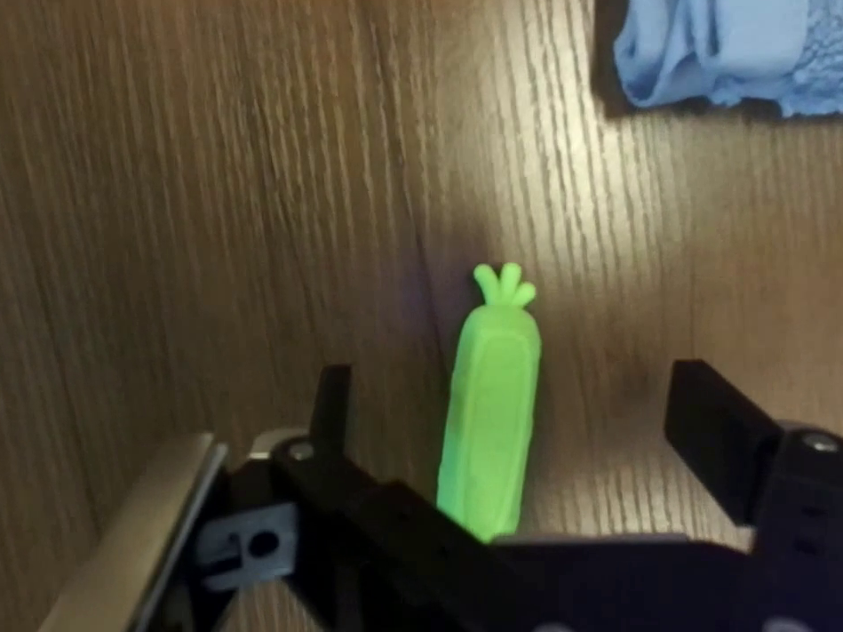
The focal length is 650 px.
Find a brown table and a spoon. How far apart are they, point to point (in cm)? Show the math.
Brown table: at (99, 213), depth ≈ 17.9 cm
Spoon: at (492, 410), depth ≈ 16.6 cm
Gap across the image ≈ 11.8 cm
Depth gap = 17.9 - 16.6 = 1.3 cm
Distance = sqrt(gap across the image^2 + depth gap^2) = sqrt(11.8^2 + 1.3^2) = 11.9 cm
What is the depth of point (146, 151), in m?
0.177
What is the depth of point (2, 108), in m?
0.177
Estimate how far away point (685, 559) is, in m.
0.087
